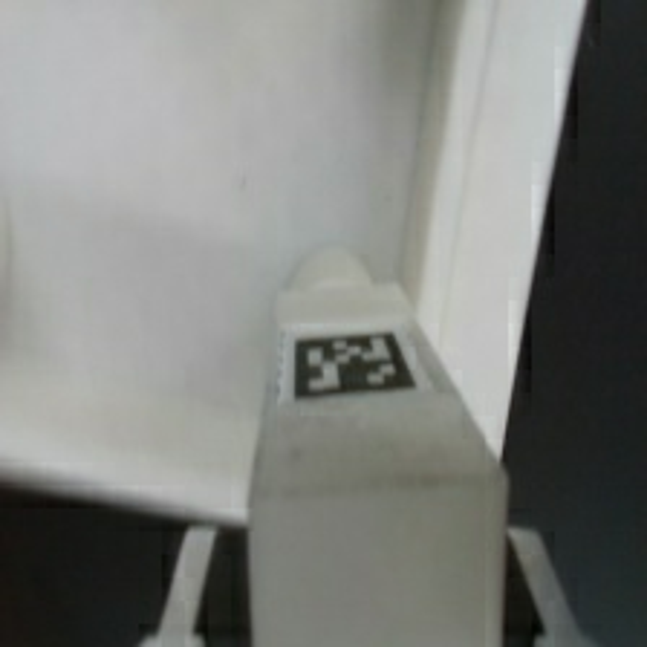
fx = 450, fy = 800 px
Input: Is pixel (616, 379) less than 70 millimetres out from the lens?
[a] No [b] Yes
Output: [a]
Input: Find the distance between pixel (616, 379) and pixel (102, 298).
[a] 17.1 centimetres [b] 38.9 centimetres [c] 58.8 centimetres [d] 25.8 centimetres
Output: [a]
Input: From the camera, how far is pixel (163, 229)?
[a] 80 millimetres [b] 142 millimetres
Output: [b]
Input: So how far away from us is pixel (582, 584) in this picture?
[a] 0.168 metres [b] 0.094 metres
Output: [a]
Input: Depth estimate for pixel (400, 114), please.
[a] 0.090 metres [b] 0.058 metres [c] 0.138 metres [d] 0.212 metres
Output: [c]
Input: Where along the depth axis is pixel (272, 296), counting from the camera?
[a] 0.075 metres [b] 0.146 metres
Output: [b]
